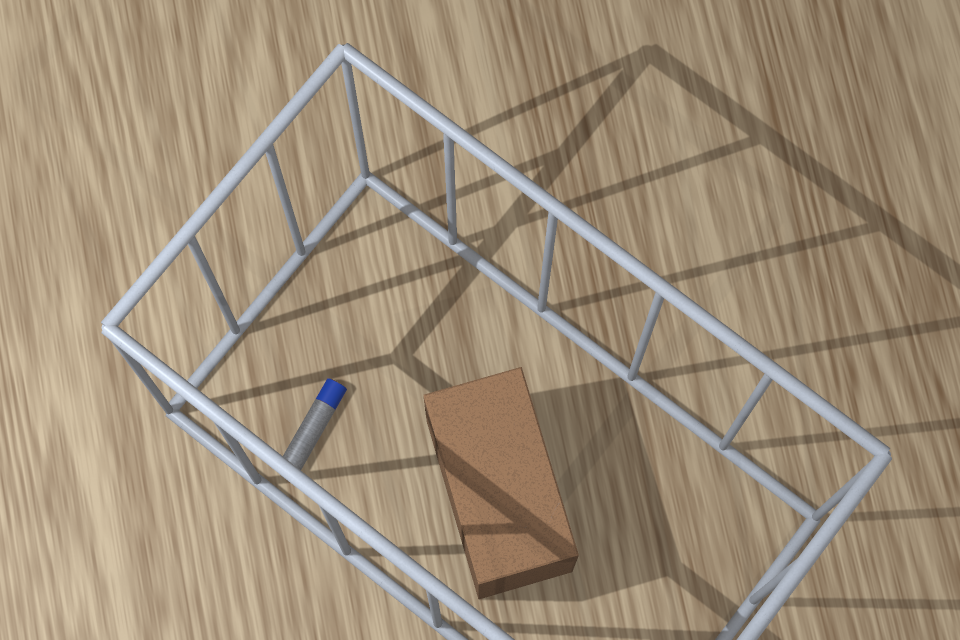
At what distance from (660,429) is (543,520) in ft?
0.325

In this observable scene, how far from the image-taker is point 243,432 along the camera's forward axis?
2.541ft

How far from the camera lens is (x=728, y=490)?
0.944m

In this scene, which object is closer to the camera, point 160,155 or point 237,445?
point 237,445

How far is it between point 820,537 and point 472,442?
7.03 inches

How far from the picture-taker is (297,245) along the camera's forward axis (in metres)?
0.946

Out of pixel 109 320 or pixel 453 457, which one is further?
pixel 453 457

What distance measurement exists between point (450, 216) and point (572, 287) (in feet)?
0.263

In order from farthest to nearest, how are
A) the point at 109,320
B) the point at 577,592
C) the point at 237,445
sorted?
the point at 577,592, the point at 237,445, the point at 109,320

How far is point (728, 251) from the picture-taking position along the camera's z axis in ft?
3.185

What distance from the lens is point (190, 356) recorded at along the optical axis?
95.9 centimetres

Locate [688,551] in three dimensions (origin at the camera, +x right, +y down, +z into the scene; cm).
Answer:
(9.5, 10.5, 93.7)

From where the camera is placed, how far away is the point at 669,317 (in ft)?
3.160

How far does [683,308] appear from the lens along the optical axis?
30.99 inches

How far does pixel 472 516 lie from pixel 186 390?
0.157m

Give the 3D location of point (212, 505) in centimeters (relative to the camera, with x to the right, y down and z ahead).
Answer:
(-12.2, 8.5, 94.2)

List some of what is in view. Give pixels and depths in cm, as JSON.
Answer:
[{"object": "box", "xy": [500, 483], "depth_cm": 88.1}]

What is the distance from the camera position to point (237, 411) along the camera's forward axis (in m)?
0.952
